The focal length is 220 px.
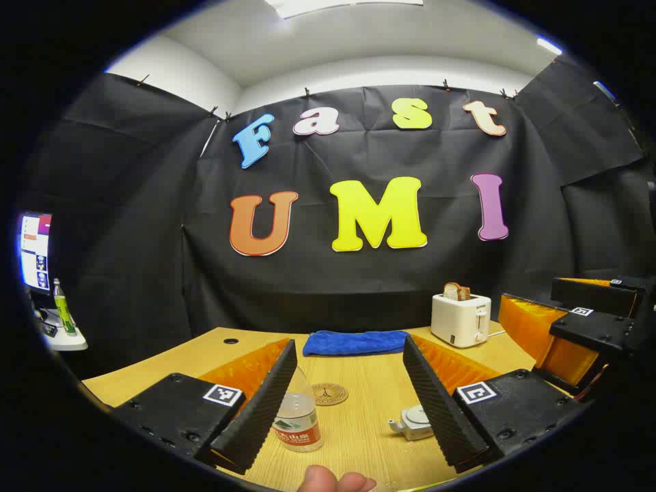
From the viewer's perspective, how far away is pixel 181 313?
727mm

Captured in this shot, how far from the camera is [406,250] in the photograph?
706 millimetres

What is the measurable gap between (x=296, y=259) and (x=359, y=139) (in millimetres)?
603

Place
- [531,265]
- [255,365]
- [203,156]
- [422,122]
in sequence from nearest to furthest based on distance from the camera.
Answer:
[255,365], [531,265], [422,122], [203,156]

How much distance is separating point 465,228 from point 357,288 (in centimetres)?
46.5

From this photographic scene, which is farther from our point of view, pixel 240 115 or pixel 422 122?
pixel 240 115

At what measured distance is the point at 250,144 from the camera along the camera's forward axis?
35.72 inches

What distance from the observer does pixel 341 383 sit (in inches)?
14.48

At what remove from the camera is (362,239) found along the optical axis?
2.404 feet

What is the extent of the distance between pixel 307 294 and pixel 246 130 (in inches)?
38.09

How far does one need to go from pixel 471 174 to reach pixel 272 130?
3.013ft

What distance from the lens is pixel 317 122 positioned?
33.67 inches

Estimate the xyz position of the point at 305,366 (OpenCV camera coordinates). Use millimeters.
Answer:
(-65, 330, 456)

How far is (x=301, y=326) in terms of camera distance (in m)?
0.727

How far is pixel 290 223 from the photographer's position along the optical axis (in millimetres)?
772

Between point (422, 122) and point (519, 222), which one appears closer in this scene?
point (519, 222)

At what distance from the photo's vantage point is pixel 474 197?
67.3 cm

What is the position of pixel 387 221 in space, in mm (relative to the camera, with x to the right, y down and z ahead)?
(204, -99, 727)

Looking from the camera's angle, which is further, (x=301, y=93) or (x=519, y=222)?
(x=301, y=93)

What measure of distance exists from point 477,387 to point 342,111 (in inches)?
43.87

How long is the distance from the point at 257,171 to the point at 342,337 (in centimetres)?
79.6

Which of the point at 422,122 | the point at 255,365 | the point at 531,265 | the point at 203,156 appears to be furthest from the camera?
the point at 203,156

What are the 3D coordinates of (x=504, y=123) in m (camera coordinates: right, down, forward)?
(0.844, -0.716, 0.643)
